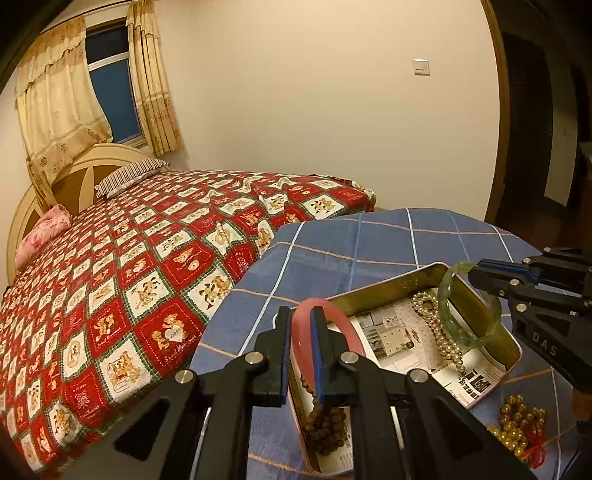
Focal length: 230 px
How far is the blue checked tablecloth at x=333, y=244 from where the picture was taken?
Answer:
33.9 cm
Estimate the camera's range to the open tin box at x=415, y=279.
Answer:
22.7 cm
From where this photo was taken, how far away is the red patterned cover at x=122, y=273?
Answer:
36.0 cm
